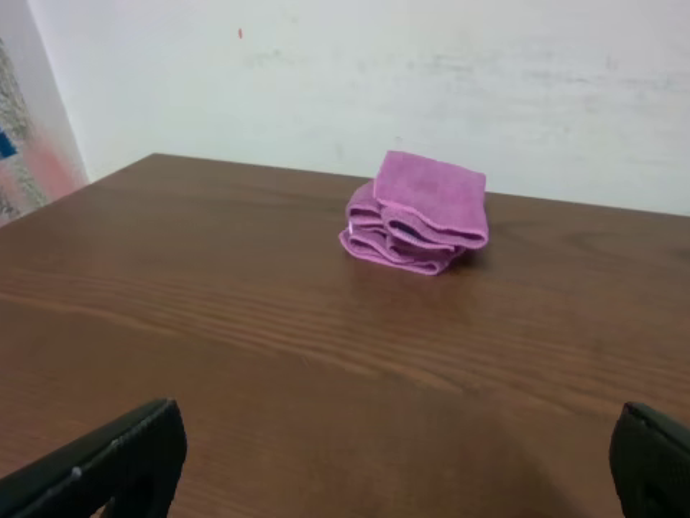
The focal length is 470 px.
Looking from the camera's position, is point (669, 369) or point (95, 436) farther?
point (669, 369)

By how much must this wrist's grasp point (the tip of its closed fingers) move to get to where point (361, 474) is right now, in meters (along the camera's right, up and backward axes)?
(0.001, -0.091, -0.175)

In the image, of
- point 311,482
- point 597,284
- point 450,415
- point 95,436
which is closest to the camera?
point 95,436

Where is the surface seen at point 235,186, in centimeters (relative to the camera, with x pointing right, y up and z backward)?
(-14.6, 9.8, -64.9)

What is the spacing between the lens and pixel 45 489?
0.064 meters

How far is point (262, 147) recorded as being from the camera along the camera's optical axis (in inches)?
28.67

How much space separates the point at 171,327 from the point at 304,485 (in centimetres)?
18.8

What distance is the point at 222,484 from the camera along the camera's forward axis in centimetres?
27.1

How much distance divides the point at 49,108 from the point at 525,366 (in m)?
0.843

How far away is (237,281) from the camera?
44.9cm

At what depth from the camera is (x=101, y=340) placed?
1.266ft

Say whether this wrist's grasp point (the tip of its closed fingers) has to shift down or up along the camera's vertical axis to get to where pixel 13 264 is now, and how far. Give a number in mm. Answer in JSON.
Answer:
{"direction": "up", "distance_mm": 29}

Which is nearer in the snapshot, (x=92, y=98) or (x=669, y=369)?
(x=669, y=369)

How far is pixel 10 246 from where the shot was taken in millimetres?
527

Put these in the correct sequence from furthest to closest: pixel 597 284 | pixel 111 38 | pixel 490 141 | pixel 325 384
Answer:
pixel 111 38, pixel 490 141, pixel 597 284, pixel 325 384

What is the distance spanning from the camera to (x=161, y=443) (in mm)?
92

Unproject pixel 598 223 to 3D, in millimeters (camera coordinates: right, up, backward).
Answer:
(301, 42, -524)

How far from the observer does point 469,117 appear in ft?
1.947

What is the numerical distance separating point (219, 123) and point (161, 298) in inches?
15.28

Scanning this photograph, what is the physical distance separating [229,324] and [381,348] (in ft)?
0.421

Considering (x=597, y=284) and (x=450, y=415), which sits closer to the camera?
(x=450, y=415)

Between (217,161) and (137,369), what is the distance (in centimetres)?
44.6

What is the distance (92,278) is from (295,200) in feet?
0.787

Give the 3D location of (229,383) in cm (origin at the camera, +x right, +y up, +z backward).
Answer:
(-8.0, -8.8, -33.9)

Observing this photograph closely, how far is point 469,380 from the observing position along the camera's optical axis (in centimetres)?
32.7

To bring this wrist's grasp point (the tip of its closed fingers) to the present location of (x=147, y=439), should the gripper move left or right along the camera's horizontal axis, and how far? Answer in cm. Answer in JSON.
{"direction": "left", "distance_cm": 4.4}

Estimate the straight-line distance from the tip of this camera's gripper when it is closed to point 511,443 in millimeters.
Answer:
222
